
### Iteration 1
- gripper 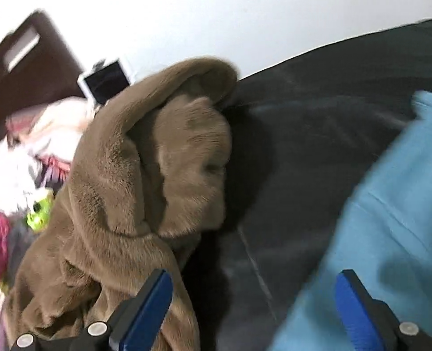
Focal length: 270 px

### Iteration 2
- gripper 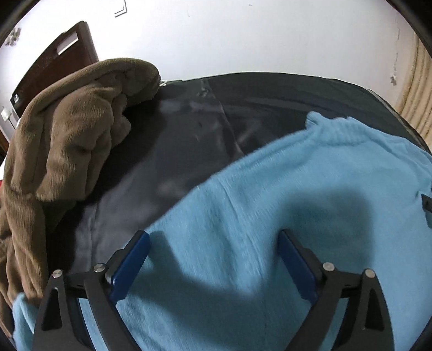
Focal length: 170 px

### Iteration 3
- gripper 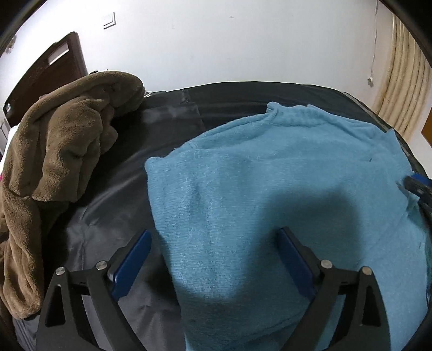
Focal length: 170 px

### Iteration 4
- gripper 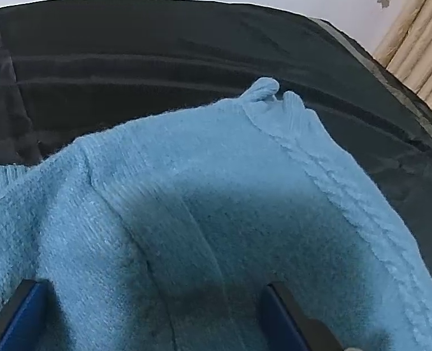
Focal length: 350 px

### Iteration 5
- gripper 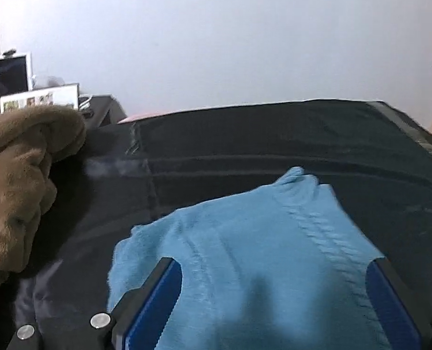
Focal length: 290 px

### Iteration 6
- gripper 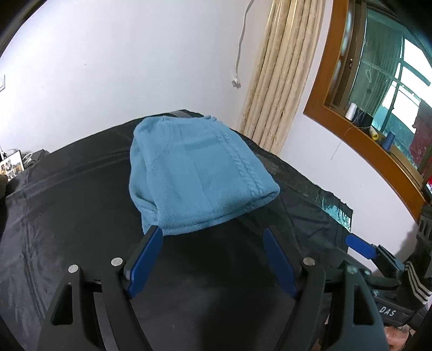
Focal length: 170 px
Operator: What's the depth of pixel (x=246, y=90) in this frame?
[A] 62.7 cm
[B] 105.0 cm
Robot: B
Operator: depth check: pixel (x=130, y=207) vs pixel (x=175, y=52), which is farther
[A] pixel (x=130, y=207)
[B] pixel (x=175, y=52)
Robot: B
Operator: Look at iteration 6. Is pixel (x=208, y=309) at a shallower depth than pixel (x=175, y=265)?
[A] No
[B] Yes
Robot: B
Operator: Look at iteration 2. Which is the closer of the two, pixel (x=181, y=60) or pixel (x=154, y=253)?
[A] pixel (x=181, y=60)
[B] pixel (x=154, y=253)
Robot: B
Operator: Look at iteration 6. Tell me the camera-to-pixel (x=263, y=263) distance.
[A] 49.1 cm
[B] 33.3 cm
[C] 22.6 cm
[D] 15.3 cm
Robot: C
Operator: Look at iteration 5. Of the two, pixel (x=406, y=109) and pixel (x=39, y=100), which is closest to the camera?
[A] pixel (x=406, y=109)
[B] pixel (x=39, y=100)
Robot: B
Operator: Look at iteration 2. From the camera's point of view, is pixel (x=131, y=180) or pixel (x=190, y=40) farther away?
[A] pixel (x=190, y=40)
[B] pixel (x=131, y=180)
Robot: A
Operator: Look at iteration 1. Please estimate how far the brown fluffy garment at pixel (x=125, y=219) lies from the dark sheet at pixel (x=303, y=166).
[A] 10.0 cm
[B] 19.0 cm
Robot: B
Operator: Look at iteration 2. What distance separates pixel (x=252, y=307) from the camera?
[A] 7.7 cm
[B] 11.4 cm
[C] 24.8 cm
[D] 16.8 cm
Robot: A
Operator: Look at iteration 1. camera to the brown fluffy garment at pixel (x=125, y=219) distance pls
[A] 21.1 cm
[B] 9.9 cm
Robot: A
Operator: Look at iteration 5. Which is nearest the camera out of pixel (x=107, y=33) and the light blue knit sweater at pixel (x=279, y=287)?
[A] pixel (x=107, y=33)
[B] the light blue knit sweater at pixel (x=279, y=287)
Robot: B
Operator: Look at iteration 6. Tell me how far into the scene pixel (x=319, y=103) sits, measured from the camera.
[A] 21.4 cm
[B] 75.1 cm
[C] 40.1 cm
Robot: B
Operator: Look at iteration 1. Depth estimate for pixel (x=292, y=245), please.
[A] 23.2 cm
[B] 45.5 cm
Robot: A
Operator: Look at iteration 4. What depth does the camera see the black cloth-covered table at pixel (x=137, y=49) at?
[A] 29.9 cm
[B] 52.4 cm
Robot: A
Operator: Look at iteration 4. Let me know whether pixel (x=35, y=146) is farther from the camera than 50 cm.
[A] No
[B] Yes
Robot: A
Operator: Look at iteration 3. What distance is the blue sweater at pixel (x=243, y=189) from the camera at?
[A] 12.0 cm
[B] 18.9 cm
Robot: A
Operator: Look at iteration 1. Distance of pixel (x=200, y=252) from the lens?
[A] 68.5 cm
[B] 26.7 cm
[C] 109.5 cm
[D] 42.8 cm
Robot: B
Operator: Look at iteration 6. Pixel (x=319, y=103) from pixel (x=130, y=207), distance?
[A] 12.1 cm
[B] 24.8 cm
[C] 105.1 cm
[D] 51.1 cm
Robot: C
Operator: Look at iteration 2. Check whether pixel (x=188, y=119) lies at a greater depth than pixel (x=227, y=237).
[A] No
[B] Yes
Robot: B
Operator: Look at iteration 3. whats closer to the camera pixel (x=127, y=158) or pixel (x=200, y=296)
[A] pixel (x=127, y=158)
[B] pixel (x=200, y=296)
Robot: B
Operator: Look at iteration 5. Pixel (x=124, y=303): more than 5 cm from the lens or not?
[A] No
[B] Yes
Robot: B
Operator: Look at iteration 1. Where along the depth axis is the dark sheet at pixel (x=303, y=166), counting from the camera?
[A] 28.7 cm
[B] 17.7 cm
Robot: A
